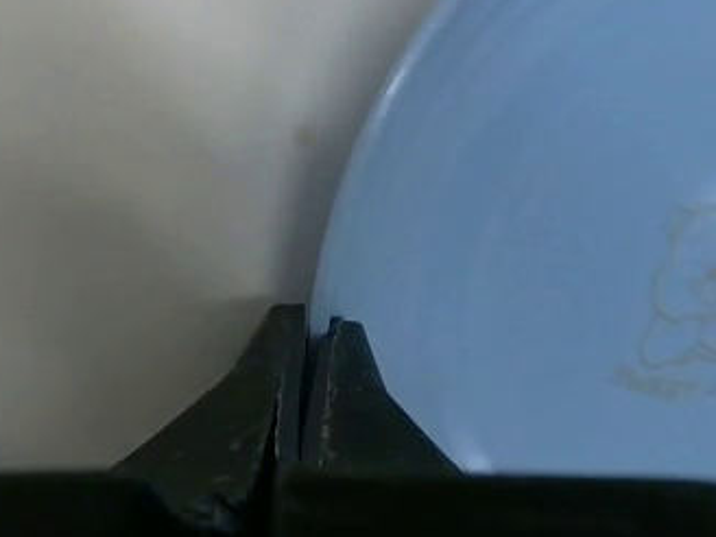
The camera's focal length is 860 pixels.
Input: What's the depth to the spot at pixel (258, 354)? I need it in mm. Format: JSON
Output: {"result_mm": 122}
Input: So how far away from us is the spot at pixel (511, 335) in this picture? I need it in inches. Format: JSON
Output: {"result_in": 6.6}
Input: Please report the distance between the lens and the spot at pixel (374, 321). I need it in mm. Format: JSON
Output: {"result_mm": 153}
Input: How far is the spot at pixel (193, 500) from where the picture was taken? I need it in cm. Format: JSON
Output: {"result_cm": 7.1}
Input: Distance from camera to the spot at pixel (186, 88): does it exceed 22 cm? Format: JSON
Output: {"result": false}
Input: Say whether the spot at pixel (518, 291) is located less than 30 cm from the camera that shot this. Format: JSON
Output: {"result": true}
